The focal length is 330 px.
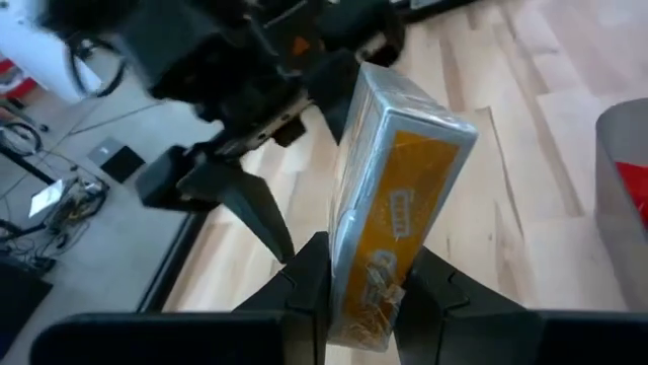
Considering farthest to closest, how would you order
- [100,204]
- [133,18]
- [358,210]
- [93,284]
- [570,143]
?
[100,204] → [93,284] → [570,143] → [133,18] → [358,210]

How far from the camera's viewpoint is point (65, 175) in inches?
113.66

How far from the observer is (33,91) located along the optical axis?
4.425 meters

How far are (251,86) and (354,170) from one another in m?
0.130

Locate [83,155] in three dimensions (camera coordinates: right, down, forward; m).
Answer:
(-2.429, -0.296, 3.239)

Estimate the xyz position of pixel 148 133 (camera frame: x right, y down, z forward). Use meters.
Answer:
(-1.701, -0.495, 3.106)

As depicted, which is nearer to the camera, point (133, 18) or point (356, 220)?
point (356, 220)

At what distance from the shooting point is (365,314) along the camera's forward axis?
8.1 centimetres

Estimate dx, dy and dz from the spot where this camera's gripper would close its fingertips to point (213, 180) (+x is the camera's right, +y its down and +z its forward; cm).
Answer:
(-7.7, -2.2, 8.3)

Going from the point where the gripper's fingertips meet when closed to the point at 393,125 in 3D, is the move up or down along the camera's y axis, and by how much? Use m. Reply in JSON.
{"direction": "up", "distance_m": 0.030}

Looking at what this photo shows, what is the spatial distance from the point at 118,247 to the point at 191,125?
3.903 feet

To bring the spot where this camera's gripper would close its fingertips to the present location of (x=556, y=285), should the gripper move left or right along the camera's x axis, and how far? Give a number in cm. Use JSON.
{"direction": "right", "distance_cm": 14.6}

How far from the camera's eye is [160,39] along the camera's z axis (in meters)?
0.145

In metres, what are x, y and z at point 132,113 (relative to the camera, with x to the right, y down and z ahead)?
(-2.237, -0.829, 3.738)

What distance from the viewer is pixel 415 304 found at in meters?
0.067

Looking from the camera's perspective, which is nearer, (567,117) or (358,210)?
(358,210)

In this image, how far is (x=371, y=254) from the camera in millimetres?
74

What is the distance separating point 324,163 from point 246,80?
0.232 meters

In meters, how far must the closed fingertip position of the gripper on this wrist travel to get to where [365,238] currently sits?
0.038

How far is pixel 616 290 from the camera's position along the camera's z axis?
20.5 centimetres

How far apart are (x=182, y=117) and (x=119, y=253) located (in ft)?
4.750

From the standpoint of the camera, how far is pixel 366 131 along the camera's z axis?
7.6cm

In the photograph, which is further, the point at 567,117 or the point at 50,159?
the point at 50,159

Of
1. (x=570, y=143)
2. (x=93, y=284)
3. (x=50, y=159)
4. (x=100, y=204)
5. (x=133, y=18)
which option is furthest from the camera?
(x=50, y=159)

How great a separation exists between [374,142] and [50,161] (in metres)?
4.103

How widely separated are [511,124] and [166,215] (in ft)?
7.042

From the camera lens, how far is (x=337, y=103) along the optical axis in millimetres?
173
